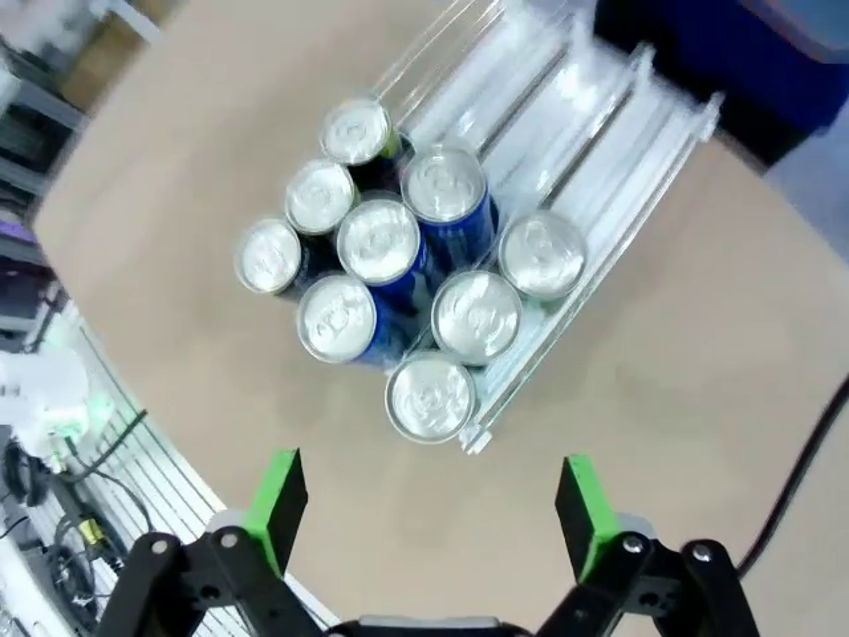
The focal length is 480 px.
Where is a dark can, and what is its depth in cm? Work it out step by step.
Pixel: (443, 182)
Endpoints: (420, 224), (486, 184)
Apparent size = sqrt((486 - 420)**2 + (224 - 184)**2) = 77 px
Physical size ~ 4.7 cm
Depth = focal length * physical size / apparent size = 480 * 4.7 / 77 = 29.3 cm
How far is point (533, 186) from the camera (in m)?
0.405
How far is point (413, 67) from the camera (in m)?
0.442
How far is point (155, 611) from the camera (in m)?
0.074
